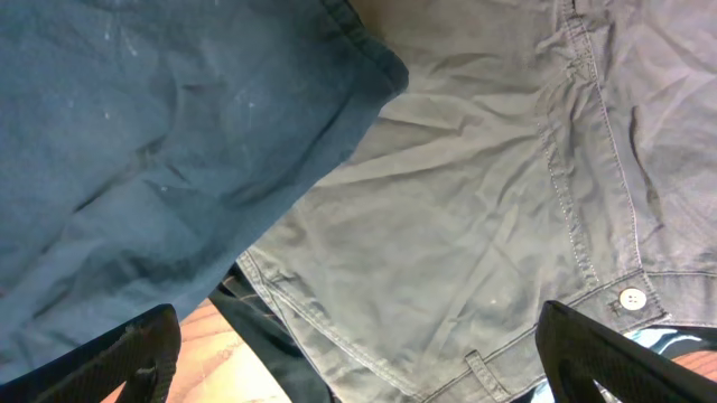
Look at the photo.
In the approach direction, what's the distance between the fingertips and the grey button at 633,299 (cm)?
13.7 cm
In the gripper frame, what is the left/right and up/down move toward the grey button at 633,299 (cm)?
20.1 cm to the right, 10.3 cm down
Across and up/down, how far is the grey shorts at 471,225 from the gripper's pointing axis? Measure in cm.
8.1 cm to the right, 5.3 cm down
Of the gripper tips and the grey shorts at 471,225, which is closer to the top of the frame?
the grey shorts at 471,225
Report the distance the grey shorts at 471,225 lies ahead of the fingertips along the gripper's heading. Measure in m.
0.157 m
